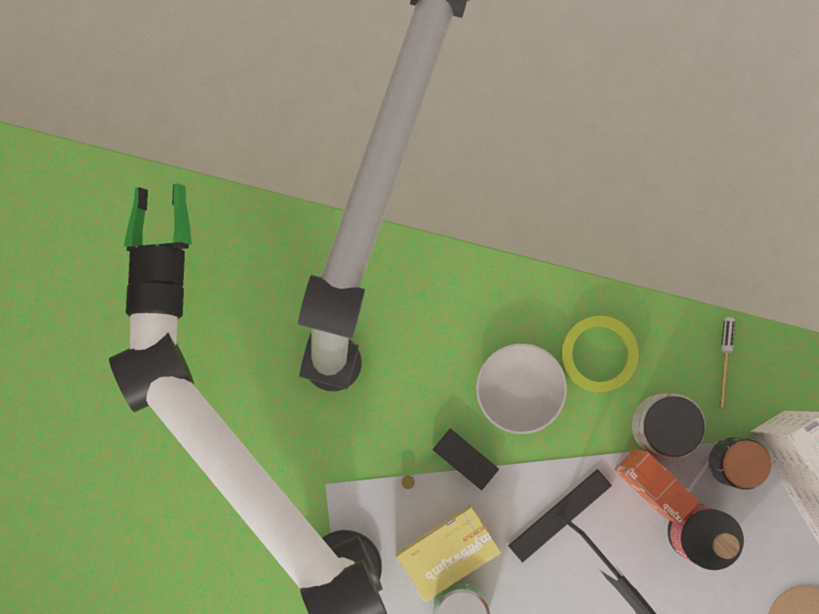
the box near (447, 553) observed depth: 2.89 m
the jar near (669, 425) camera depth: 2.83 m
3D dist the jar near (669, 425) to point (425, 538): 0.35 m
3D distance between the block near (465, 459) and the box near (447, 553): 0.13 m
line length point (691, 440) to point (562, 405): 0.20 m
